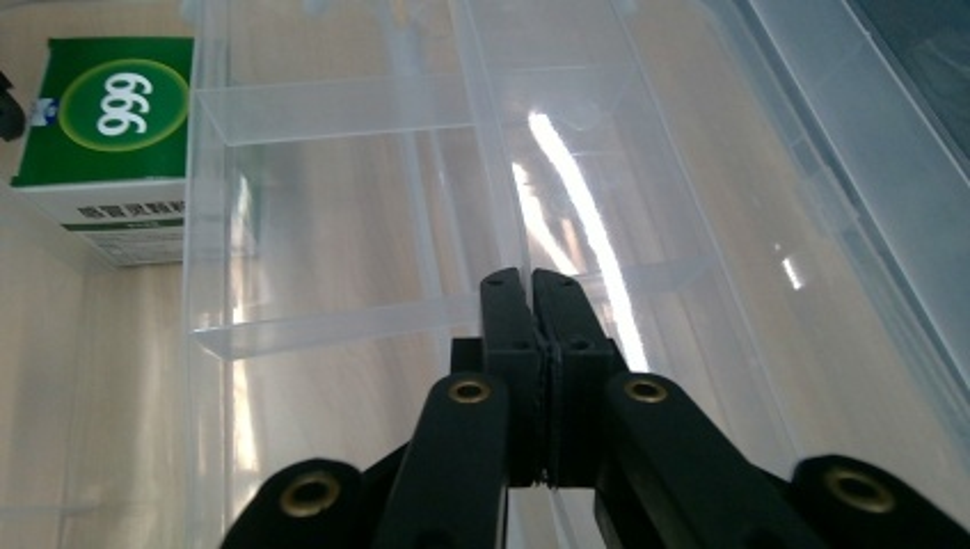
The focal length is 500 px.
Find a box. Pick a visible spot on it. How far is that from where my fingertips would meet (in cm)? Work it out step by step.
Where the fingertips would meet: at (523, 312), depth ≈ 11.2 cm
Box: at (101, 168), depth ≈ 20.9 cm
Ahead = object depth − fingertip depth = 20.9 − 11.2 = 9.7 cm
Right of the fingertips ≈ -17.1 cm
Down from the fingertips ≈ -5.4 cm
Distance = √(ahead² + right² + down²) = √(9.7² + (-17.1)² + (-5.4)²) = 20.4 cm
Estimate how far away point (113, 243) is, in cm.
24.9
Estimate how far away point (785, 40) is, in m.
0.405
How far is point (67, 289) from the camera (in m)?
0.266
